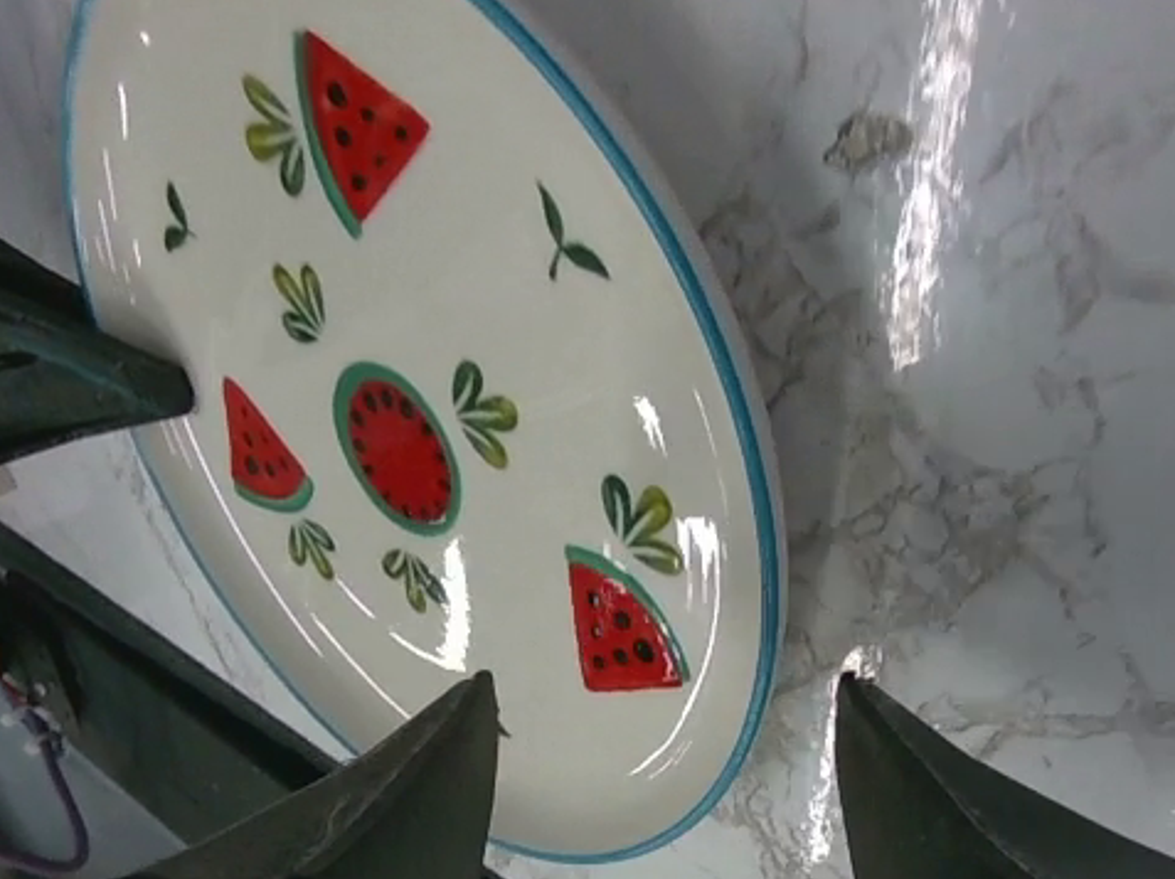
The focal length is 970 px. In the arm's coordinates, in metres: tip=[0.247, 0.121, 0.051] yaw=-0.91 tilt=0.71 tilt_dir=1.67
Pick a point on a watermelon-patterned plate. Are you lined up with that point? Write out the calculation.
Watermelon-patterned plate: pixel (471, 446)
Spot straight below the gripper: (755, 625)
Error right in the image ≈ -0.072 m
Error up in the image ≈ 0.015 m
Image right, in the arm's axes = (cos(yaw), sin(yaw)) = (cos(-0.91), sin(-0.91)) = (0.614, -0.790)
Image up, in the arm's axes = (-sin(yaw), cos(yaw)) = (0.790, 0.614)
Move = error right · image right + error up · image up = -0.072 · (0.614, -0.790) + 0.015 · (0.790, 0.614) = (-0.032, 0.066) m
New position = tip + move = (0.247, 0.121) + (-0.032, 0.066) = (0.215, 0.187) m
Distance to move = √((-0.032)² + 0.066²) = 0.073 m
Lined up (within 0.02 m)? 0.073 ≥ 0.02, so no
